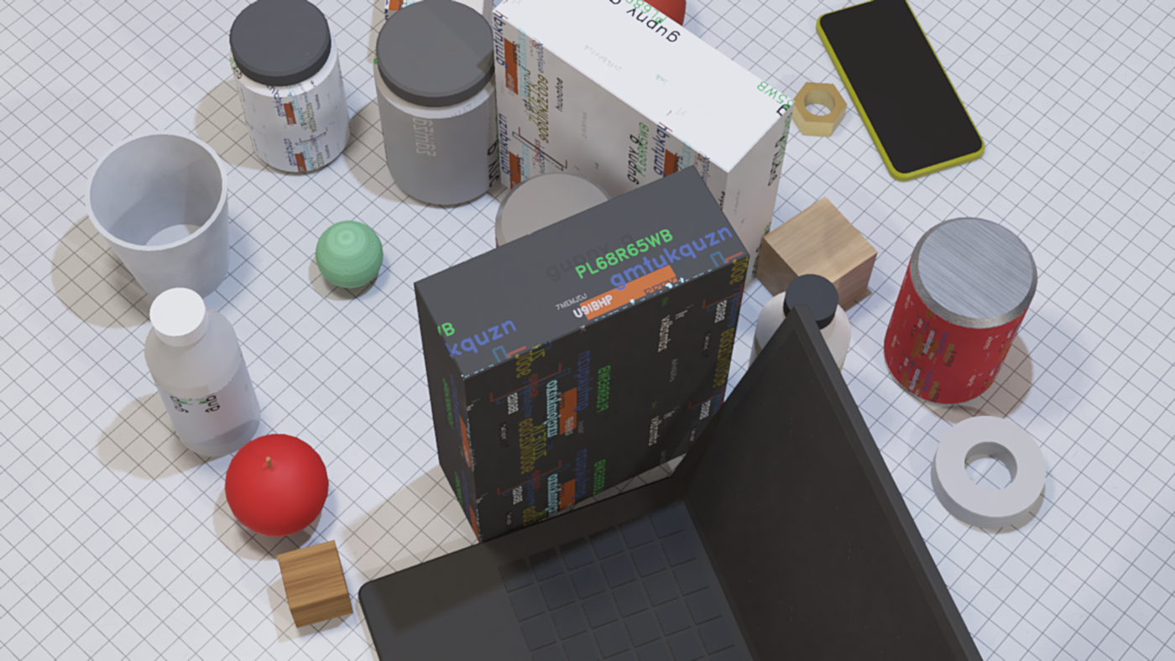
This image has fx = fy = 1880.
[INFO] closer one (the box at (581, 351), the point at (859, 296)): box at (581, 351)
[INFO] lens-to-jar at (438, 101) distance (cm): 112.6
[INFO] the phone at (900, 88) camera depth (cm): 126.9
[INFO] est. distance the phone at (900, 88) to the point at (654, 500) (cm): 34.8
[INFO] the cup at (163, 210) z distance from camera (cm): 120.2
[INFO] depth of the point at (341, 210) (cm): 122.8
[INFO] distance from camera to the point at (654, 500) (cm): 112.3
